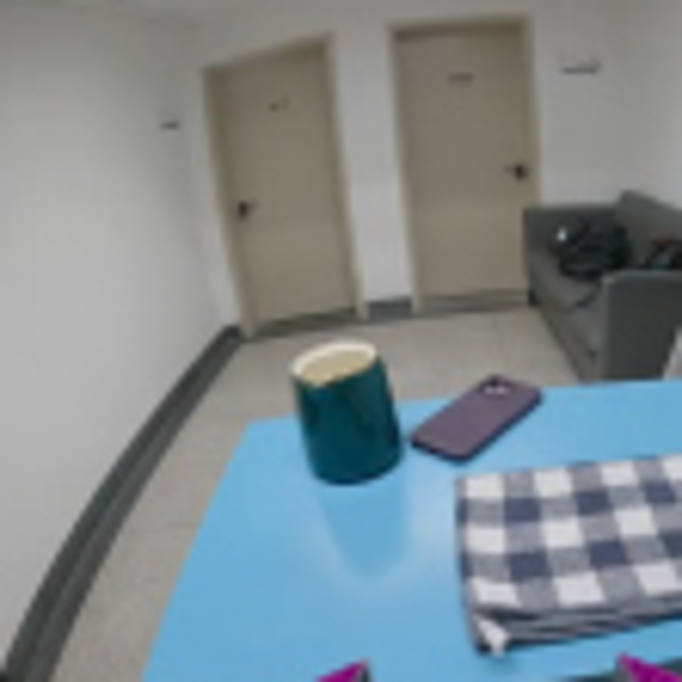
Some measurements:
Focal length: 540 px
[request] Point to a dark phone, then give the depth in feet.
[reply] (476, 414), 1.9 feet
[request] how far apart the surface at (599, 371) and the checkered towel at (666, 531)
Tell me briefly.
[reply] Roughly 5.5 feet in a straight line.
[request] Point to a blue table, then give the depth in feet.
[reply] (297, 586), 1.4 feet
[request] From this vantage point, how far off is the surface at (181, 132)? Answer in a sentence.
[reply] It's roughly 11.8 feet from the lens.
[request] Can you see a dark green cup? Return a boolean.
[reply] True
